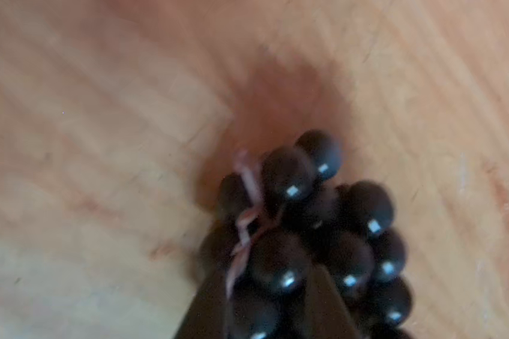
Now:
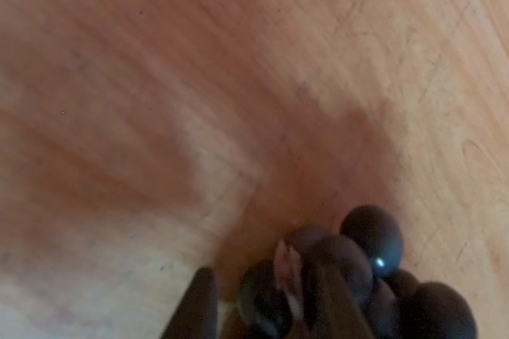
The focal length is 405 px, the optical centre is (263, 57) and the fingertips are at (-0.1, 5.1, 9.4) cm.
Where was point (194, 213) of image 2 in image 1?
[183, 137]
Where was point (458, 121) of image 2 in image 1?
[400, 82]
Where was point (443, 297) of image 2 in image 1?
[369, 187]
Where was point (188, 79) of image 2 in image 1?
[174, 35]
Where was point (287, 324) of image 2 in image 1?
[248, 204]
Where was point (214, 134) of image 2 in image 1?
[195, 78]
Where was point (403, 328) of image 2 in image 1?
[342, 214]
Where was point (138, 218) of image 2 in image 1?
[141, 136]
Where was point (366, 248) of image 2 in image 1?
[312, 155]
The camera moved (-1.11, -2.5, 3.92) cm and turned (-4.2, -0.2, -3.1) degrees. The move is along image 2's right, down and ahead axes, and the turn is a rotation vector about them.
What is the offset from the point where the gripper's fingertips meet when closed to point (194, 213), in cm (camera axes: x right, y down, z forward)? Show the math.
In image 1: (183, 137)
Lens distortion: small
Corrected for the turn = (183, 137) rotated by (4.2, 0.2, 3.1) degrees = (182, 102)
Parallax in y = 102 − 213 = -111 px
Pixels from centre = 102 − 57 = 45 px
Depth = (focal length × move down − pixels from centre × move ahead) ÷ parallax = (405 × (-2.5) − 45 × 3.92) ÷ (-111) = (-1012.5 − 176.4) ÷ (-111) = -1188.9 ÷ (-111) = 10.7 cm
Right of the camera ≈ -1.8 cm
Down from the camera ≈ 3.9 cm
Offset = (right, down, depth) − fingertips = (-1.8, 3.9, 10.7) − (-0.1, 5.1, 9.4) = (-1.7, -1.2, 1.3) cm
Between the fingers? no
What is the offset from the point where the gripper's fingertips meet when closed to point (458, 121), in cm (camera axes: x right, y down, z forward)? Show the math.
In image 1: (400, 82)
Lens distortion: small
Corrected for the turn = (400, 82) rotated by (4.2, 0.2, 3.1) degrees = (400, 60)
Parallax in y = 60 − 121 = -61 px
Pixels from centre = 60 − 57 = 3 px
Depth = (focal length × move down − pixels from centre × move ahead) ÷ parallax = (405 × (-2.5) − 3 × 3.92) ÷ (-61) = (-1012.5 − 11.76) ÷ (-61) = -1024.26 ÷ (-61) = 16.8 cm
Right of the camera = (x − centre x) × depth ÷ focal length = (458 − 263) × 16.8 ÷ 405 = 8.1 cm
Down from the camera = (y − centre y) × depth ÷ focal length = (121 − 57) × 16.8 ÷ 405 = 2.7 cm
Offset = (right, down, depth) − fingertips = (8.1, 2.7, 16.8) − (-0.1, 5.1, 9.4) = (8.2, -2.4, 7.4) cm
Between the fingers? no
